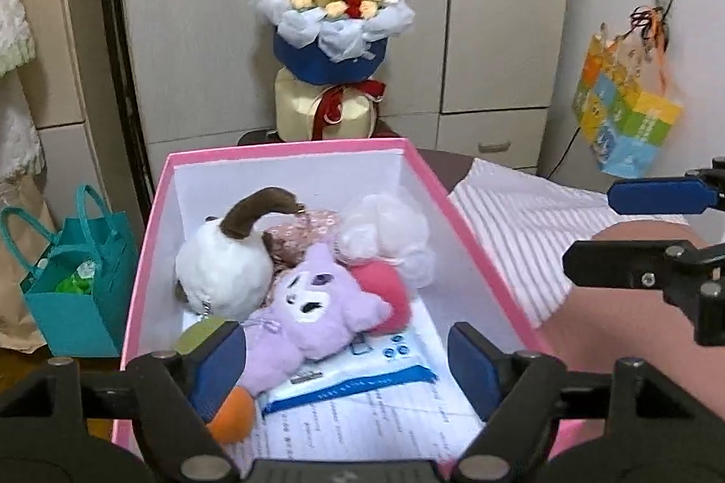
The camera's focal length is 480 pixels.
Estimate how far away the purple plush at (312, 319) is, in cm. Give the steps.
Actual span: about 10.1 cm
Opposite edges: (245, 388), (353, 278)
Span in pixels = sqrt((353 - 245)^2 + (388 - 278)^2) = 154 px
Distance = focal length * actual span / span in pixels = 480 * 10.1 / 154 = 31.5 cm
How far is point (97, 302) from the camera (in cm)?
81.4
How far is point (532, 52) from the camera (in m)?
1.09
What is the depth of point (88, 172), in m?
1.11
